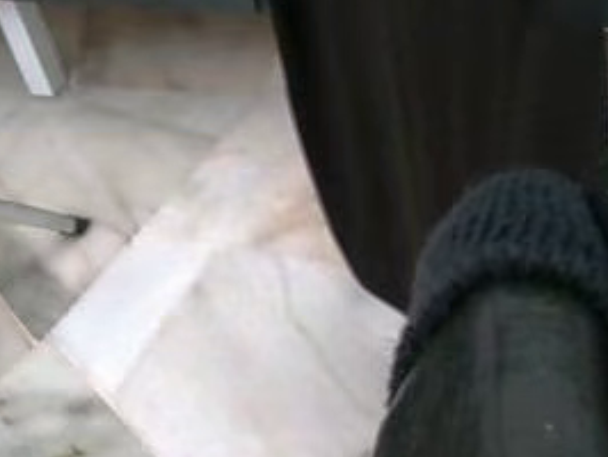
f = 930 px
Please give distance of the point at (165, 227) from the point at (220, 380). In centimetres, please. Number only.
24.0
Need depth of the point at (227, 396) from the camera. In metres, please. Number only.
0.970
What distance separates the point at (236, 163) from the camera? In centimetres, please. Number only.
120.9
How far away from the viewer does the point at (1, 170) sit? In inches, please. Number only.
49.9
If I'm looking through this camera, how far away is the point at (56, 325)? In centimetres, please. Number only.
107.2
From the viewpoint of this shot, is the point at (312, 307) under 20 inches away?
no
